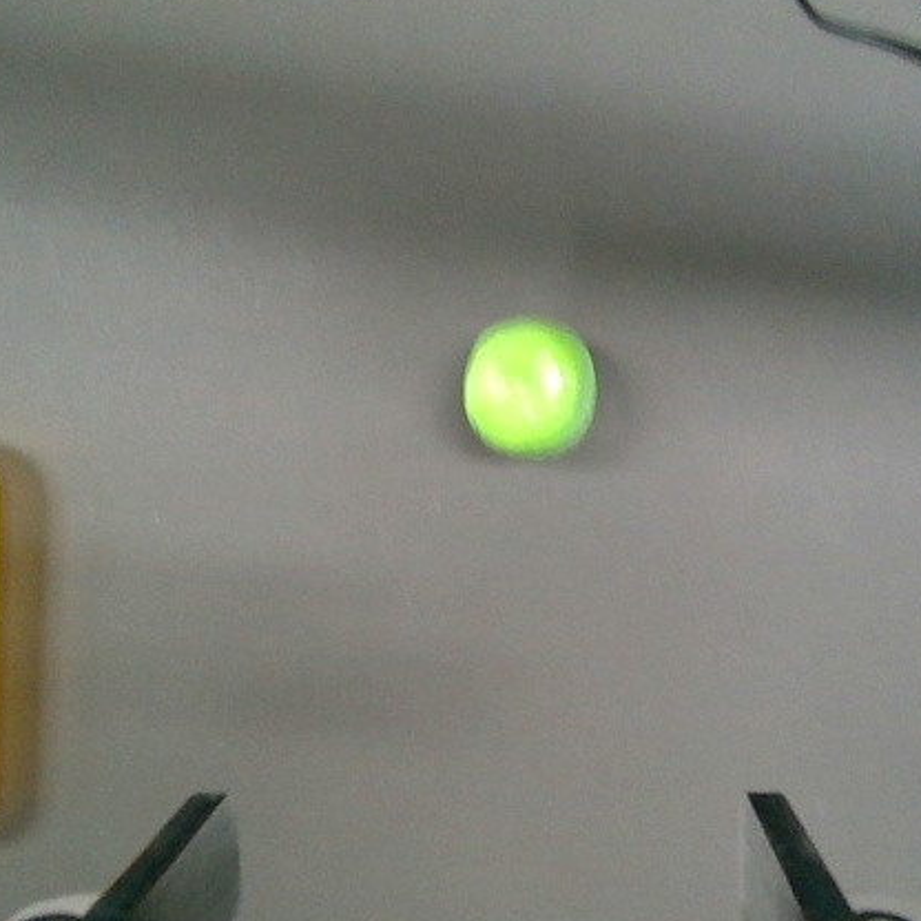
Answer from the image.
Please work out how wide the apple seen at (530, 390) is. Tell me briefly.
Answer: That'd be about 2.9 inches.
